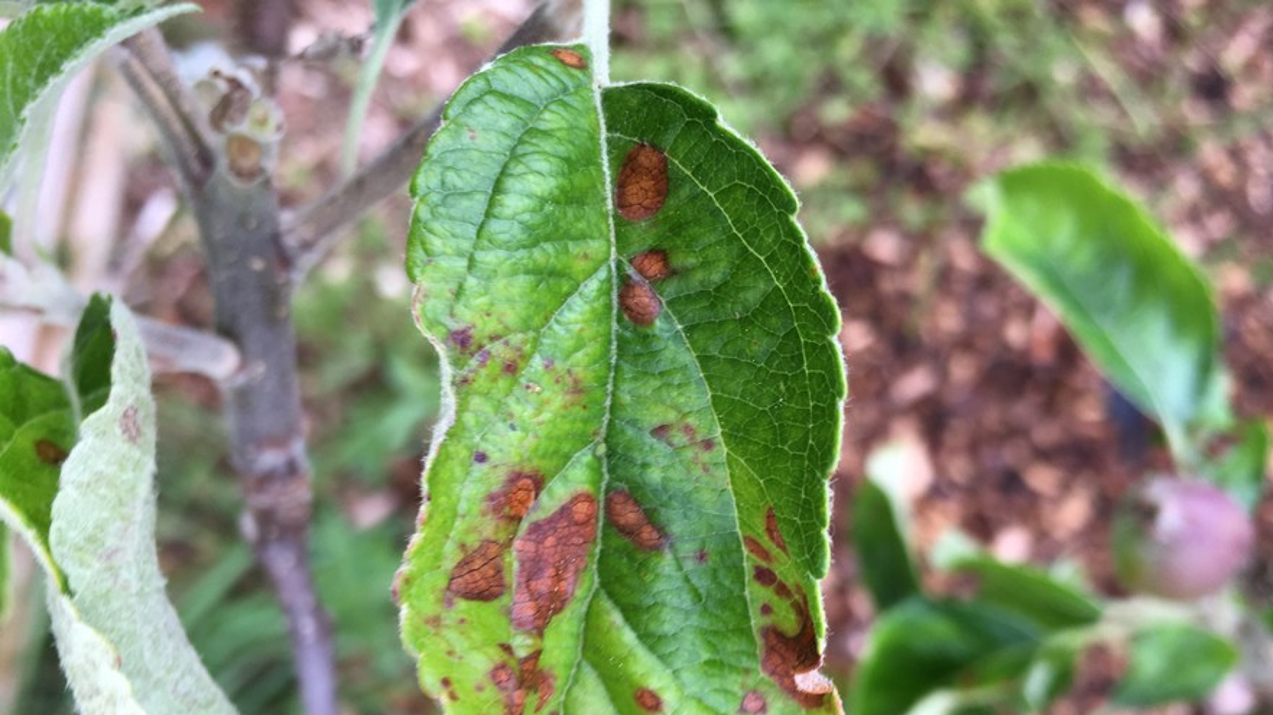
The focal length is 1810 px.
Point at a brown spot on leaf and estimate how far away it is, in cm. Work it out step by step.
Location: (552, 562)
Edge pixels: (522, 629), (584, 491)
Size in the image = sqrt((584 - 522)**2 + (629 - 491)**2) = 151 px
Real size ~ 1.3 cm
Depth = focal length * real size / size in the image = 1810 * 1.3 / 151 = 15.6 cm
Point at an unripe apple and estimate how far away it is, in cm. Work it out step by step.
Location: (1179, 538)
Edge pixels: (1113, 543), (1253, 533)
Size in the image = sqrt((1253 - 1113)**2 + (543 - 533)**2) = 140 px
Real size ~ 2.0 cm
Depth = focal length * real size / size in the image = 1810 * 2.0 / 140 = 25.9 cm
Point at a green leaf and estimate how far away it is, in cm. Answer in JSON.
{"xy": [622, 516], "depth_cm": 15.8}
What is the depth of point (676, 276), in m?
0.155
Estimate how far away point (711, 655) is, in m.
0.160
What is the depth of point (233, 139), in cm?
16.8
